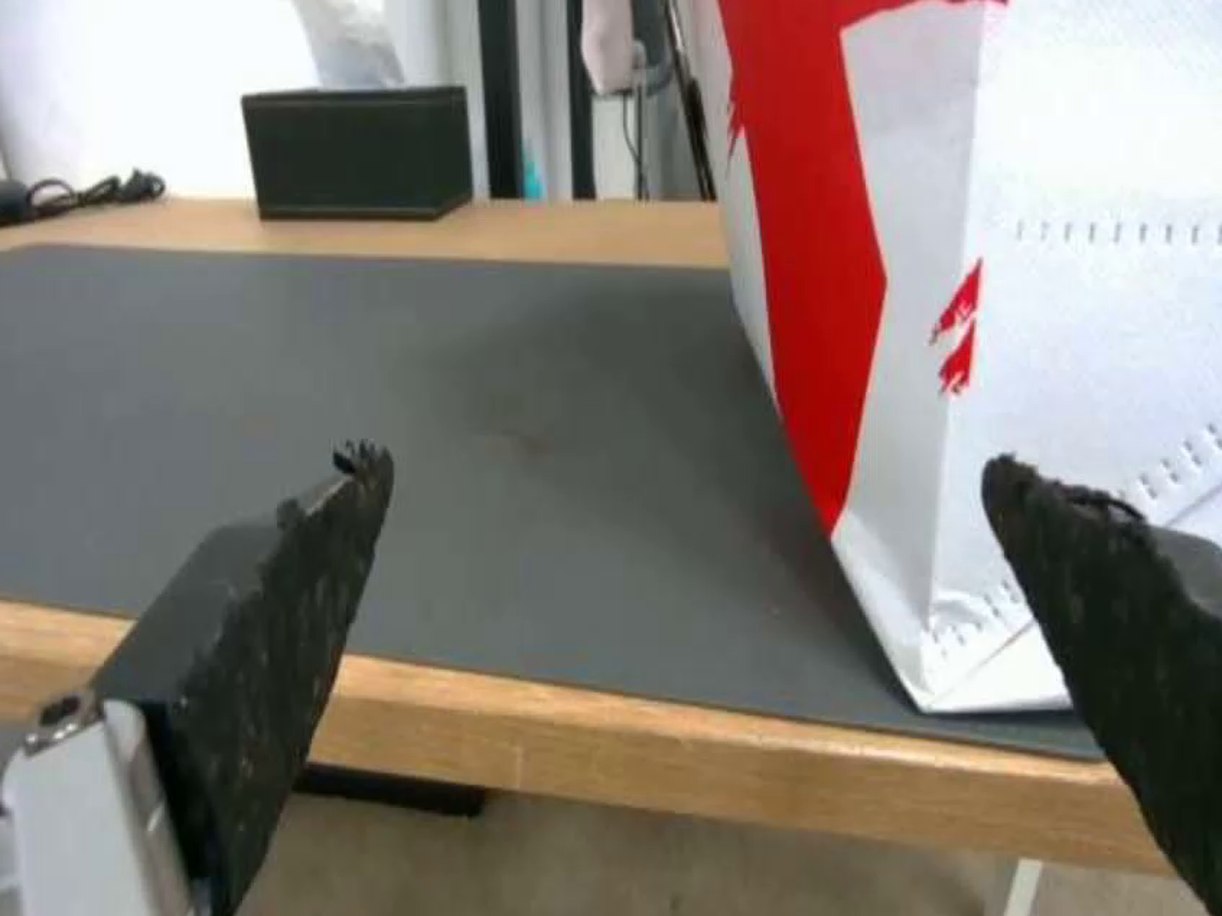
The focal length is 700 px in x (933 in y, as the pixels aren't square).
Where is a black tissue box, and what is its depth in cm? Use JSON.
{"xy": [332, 153], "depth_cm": 71.3}
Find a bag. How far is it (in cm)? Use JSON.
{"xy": [1014, 182], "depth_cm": 16.1}
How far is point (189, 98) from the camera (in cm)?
84.2
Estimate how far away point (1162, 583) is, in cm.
8.6
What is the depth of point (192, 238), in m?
0.672
